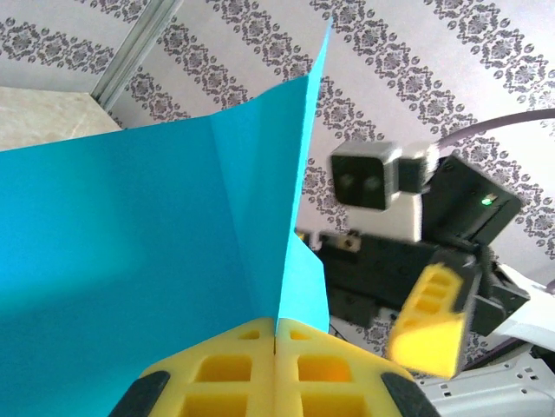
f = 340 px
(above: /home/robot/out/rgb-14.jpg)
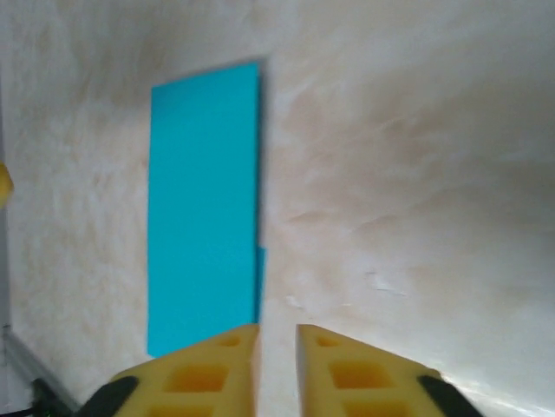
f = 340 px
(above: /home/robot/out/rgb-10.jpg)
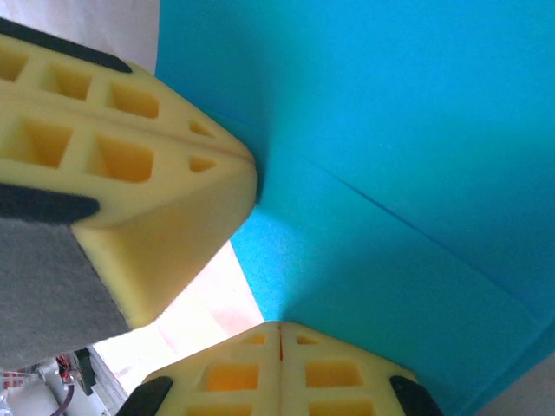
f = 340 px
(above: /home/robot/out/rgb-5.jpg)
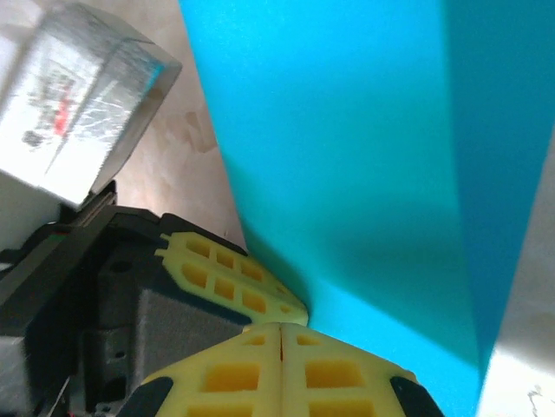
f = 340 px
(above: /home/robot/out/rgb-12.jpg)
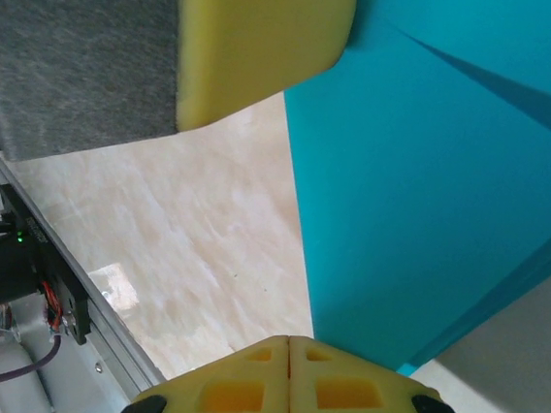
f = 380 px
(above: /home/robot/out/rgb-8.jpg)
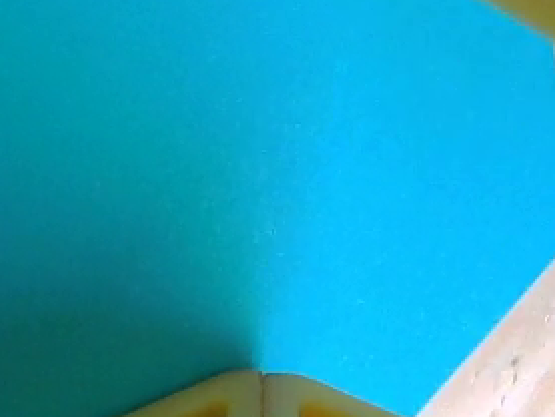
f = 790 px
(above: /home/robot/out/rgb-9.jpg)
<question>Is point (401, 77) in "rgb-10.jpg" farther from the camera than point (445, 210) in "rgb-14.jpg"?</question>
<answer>No.</answer>
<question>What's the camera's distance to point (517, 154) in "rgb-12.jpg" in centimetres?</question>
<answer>8.4 cm.</answer>
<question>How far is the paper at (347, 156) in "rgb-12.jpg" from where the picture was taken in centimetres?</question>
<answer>10.7 cm.</answer>
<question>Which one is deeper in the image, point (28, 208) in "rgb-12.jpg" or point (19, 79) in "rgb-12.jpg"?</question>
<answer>Point (28, 208) in "rgb-12.jpg".</answer>
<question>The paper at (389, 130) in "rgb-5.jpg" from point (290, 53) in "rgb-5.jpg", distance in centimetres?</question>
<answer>2.4 cm.</answer>
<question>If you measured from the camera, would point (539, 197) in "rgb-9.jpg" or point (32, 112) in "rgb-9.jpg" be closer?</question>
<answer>Point (32, 112) in "rgb-9.jpg".</answer>
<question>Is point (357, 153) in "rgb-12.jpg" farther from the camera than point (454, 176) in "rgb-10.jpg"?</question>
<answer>No.</answer>
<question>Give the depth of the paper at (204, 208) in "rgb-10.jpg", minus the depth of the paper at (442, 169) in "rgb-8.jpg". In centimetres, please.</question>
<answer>14.2 cm.</answer>
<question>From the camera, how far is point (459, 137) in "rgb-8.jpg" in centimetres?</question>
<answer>7.2 cm.</answer>
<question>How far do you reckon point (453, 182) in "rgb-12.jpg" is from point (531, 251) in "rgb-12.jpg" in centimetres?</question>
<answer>2.6 cm.</answer>
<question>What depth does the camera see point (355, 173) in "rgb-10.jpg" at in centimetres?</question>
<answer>15.7 cm.</answer>
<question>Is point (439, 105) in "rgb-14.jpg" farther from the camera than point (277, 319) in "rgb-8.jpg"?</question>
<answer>Yes.</answer>
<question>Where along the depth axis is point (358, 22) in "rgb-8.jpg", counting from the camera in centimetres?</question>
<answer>8.0 cm.</answer>
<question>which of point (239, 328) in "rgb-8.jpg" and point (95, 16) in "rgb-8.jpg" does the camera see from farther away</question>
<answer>Point (239, 328) in "rgb-8.jpg".</answer>
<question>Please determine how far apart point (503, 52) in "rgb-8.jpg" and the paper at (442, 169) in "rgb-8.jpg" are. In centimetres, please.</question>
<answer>2.3 cm.</answer>
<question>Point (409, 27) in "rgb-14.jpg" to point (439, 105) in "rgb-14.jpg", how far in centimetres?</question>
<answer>15.1 cm.</answer>
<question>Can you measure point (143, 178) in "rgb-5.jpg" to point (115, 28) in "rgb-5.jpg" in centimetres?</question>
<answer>6.8 cm.</answer>
